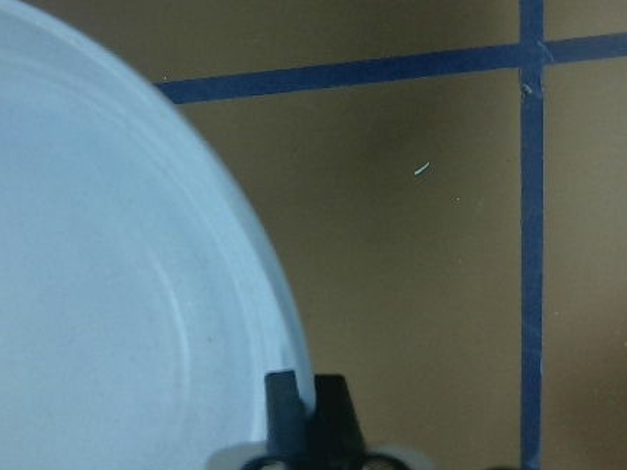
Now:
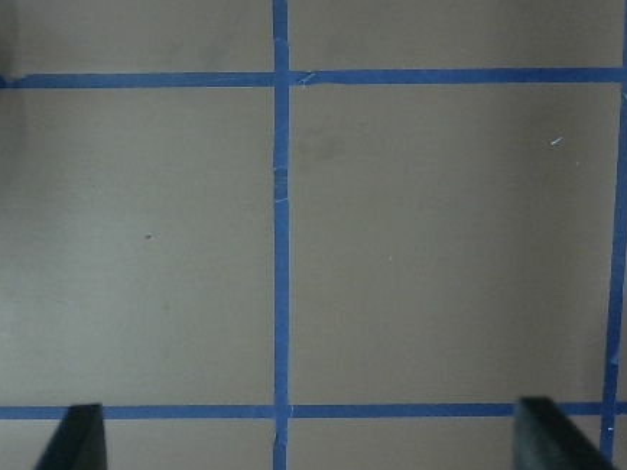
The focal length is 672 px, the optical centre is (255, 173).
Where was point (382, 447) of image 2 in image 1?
out of view
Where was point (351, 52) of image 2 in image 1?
hidden
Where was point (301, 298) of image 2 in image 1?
hidden
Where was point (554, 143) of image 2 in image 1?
[419, 173]
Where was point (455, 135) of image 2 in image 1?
[263, 176]
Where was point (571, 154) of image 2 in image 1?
[447, 186]
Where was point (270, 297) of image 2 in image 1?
hidden
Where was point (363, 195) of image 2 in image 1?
hidden
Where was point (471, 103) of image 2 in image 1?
[282, 125]
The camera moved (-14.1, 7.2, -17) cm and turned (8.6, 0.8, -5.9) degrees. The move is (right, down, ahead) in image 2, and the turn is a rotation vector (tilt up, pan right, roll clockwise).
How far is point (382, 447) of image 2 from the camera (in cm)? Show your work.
Match in image 1: out of view, so can't triangulate
Depth by eye ≈ 48.7 cm
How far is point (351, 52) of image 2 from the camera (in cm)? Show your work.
Match in image 1: hidden, so can't triangulate
Depth by eye ≈ 45.8 cm
